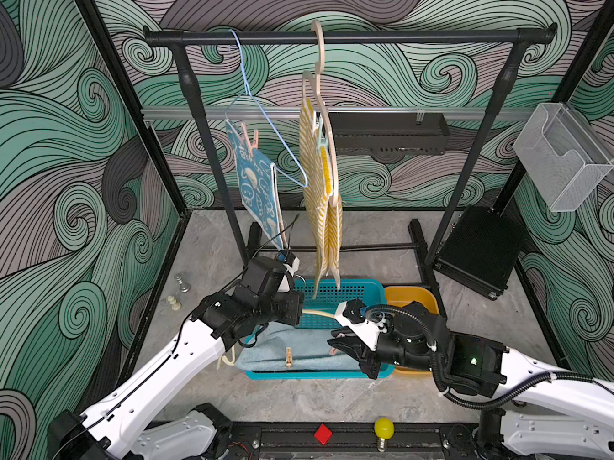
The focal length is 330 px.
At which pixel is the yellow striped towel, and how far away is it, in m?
(325, 218), 0.632 m
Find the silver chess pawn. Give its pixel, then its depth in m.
(185, 287), 1.004 m
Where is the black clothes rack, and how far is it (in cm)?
(432, 250), 97.6 cm
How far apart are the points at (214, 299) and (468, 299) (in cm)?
77.0
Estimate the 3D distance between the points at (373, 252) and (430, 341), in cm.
62.3
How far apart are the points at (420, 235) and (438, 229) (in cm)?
20.9
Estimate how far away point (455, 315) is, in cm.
96.1
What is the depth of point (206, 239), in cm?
115.4
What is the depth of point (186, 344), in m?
0.477
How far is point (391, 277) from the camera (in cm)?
105.0
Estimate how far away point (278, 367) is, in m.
0.771
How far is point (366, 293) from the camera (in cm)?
93.5
